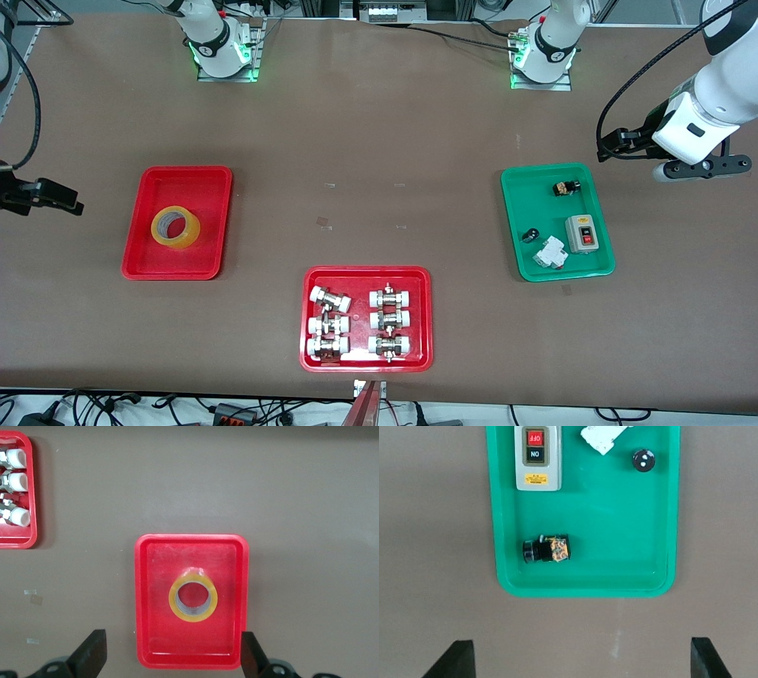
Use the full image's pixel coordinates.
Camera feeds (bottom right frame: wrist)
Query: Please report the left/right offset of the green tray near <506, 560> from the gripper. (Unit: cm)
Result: Left 13.9 cm.
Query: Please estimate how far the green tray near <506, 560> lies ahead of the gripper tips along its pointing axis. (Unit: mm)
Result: 366 mm.
